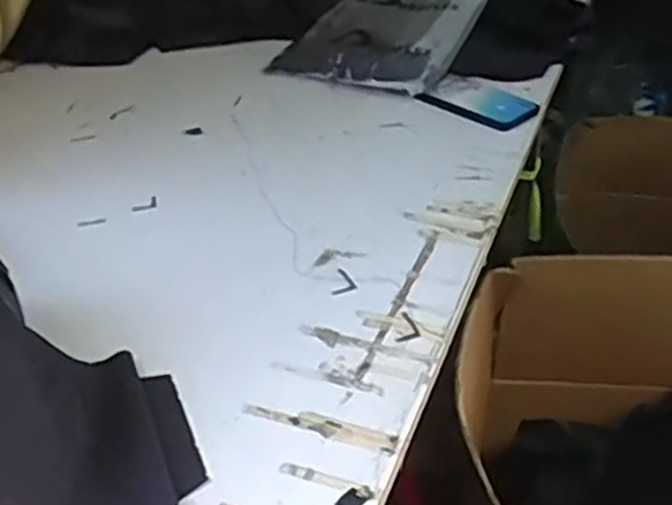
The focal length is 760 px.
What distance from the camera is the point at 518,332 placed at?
3.506ft

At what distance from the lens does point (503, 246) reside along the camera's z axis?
142.1 cm

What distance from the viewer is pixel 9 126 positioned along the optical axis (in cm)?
100.8

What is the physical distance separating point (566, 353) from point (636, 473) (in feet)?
0.604

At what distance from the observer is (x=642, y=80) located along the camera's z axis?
1.852 metres

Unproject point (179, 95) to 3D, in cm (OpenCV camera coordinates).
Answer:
(-21.8, -21.9, 105.7)

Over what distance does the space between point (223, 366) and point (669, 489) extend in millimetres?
692

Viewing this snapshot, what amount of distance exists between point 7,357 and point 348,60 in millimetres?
646

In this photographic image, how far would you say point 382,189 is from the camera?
0.839 metres

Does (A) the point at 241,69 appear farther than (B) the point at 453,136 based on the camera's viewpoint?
Yes

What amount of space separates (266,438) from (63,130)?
1.961 feet

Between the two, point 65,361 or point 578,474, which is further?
point 578,474

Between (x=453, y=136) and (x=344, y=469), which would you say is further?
(x=453, y=136)

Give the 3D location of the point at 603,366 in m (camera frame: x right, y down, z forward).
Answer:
(0.390, 0.166, 1.109)

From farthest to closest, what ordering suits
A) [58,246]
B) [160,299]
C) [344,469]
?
[58,246] → [160,299] → [344,469]

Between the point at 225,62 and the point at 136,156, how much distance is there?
0.295 m

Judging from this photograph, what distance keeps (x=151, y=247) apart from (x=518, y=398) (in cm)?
63.8

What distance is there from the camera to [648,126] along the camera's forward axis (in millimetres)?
1444

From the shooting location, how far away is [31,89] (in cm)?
107.0

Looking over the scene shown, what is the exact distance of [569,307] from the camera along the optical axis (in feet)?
3.411

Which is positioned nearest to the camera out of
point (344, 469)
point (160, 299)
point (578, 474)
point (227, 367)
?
point (344, 469)

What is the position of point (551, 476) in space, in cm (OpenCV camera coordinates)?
(30.5, 31.8, 107.2)

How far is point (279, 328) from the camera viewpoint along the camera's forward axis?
67.2cm
